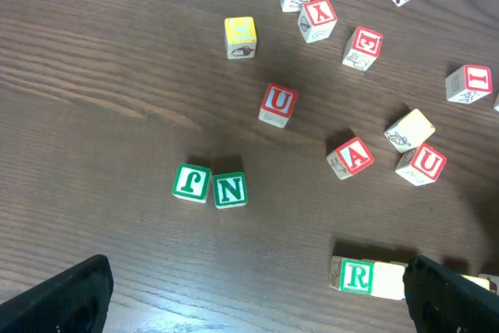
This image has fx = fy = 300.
* **TCP vertical move in camera frame for the yellow-topped cube near x=239, y=32:** up
* **fingertip plane to the green-faced cube near x=192, y=177 (centimeters):** 17
* **fingertip distance (the green-edged cube near x=350, y=271) (centimeters):** 20
* **lateral correction for the yellow-topped cube near x=239, y=32:** left
* **the yellow-topped cube near x=239, y=32 approach depth from the gripper tips (centimeters):** 26
* **L/R of the green-faced cube near x=192, y=177 w.r.t. gripper:** left
